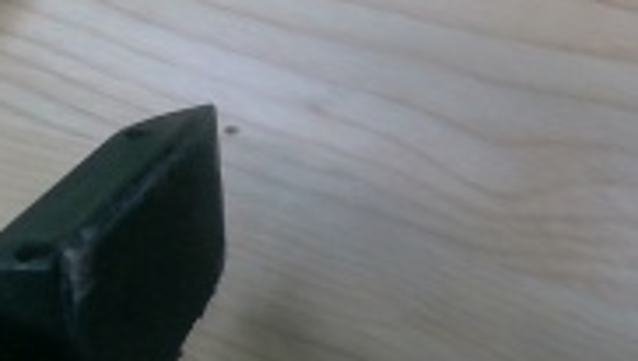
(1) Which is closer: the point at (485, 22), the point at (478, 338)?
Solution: the point at (478, 338)
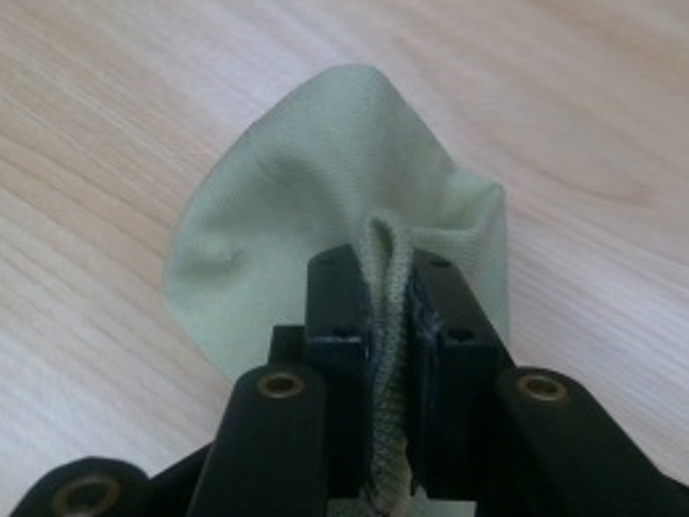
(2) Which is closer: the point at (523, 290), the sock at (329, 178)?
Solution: the sock at (329, 178)
